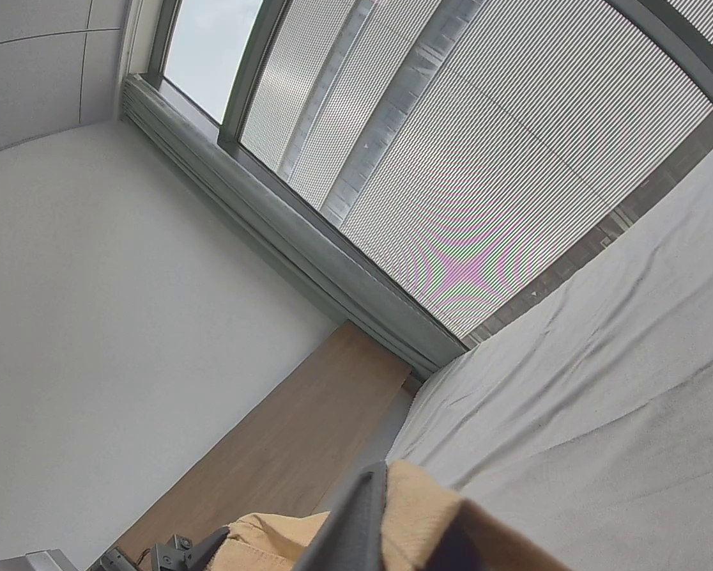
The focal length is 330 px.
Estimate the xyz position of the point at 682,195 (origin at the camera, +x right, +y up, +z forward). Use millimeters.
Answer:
(827, 237, 592)

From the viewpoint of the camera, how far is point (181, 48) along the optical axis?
1.683 m

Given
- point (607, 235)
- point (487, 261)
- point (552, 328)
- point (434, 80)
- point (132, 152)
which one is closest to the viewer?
point (552, 328)

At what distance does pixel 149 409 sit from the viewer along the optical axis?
102.1 cm

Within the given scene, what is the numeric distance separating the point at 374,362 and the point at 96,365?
1.133 m

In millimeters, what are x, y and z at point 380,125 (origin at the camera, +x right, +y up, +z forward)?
(88, 648, 1257)

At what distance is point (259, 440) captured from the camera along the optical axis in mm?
1057

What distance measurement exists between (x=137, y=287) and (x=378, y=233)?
1085mm

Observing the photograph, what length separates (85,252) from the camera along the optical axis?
4.158 ft

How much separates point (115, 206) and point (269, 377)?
46.90 inches

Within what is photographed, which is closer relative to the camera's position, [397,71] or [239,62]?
[397,71]

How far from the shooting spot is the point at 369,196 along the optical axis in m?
1.428

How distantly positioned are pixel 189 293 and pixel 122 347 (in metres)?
0.372

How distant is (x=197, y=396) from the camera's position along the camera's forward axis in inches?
44.51

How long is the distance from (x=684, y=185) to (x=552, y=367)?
24.71 inches

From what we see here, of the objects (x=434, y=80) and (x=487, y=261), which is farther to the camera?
(x=487, y=261)

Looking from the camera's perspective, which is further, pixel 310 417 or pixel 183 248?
pixel 183 248

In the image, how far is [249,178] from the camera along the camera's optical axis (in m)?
1.519

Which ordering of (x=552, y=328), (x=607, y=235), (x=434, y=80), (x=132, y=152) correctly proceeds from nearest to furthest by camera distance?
(x=552, y=328) → (x=607, y=235) → (x=434, y=80) → (x=132, y=152)

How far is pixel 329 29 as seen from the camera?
1184 mm

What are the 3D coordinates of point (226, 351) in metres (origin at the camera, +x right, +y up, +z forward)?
(-0.534, -0.265, 1.300)

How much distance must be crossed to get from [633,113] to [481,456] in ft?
3.650

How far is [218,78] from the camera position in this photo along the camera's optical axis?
1.631 m
